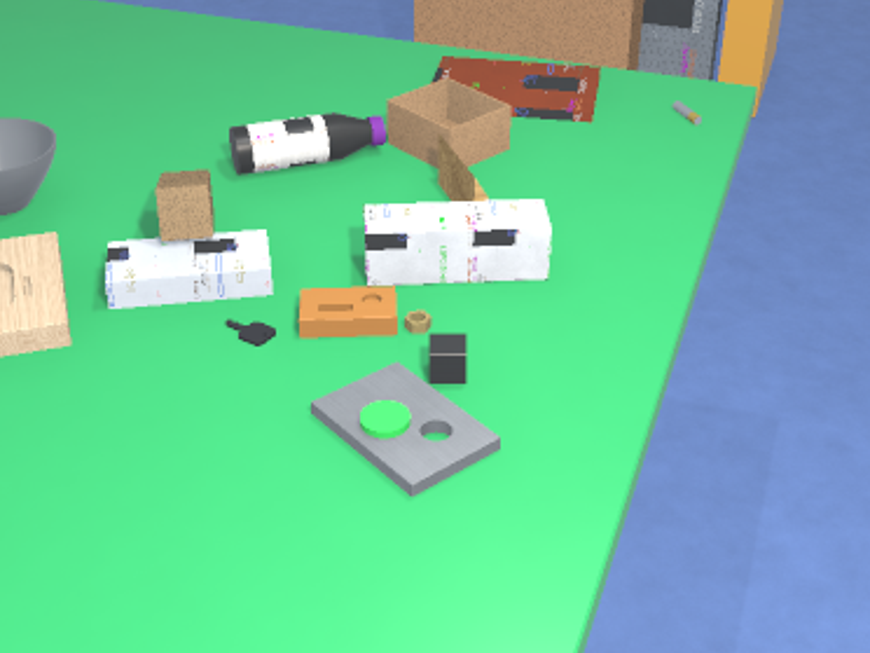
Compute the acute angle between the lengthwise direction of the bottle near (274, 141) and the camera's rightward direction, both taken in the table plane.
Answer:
19°
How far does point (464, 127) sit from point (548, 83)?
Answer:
21.5 cm
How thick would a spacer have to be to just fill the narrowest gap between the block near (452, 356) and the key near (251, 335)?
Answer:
13.2 cm
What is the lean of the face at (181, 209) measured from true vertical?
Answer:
19°
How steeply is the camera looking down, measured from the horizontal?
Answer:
34°
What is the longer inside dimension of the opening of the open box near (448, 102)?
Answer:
9.0 cm
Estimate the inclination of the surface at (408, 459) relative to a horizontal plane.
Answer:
1°
